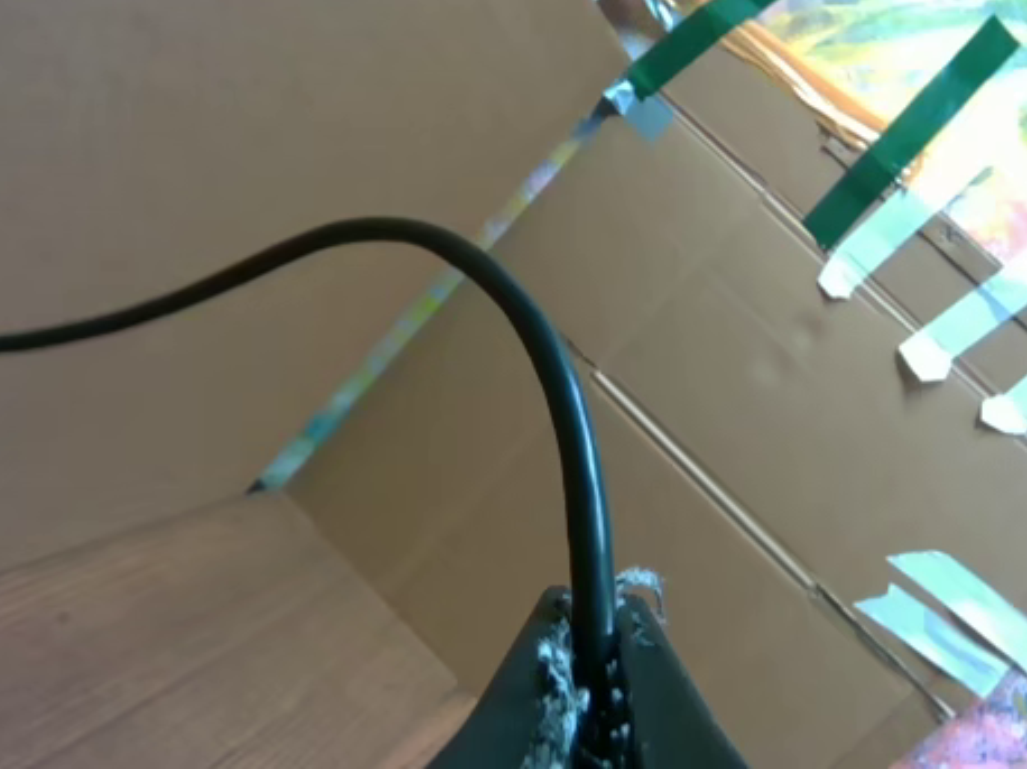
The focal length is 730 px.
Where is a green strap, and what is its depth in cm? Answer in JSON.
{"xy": [947, 93], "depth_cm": 85.5}
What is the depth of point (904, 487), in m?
0.883
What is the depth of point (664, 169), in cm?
92.3
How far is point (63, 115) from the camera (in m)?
0.391
